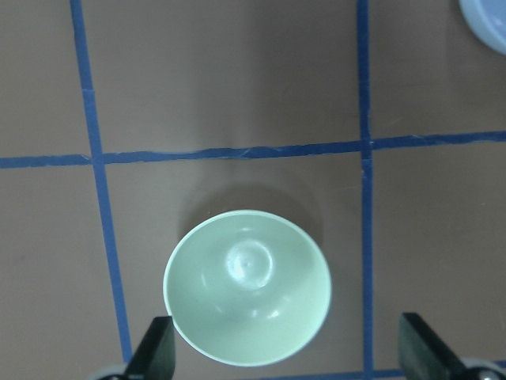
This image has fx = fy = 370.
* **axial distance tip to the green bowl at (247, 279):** 0.176 m.
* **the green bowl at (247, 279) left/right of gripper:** Left.
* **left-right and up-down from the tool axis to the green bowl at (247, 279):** Left: 0.021 m, down: 0.044 m.
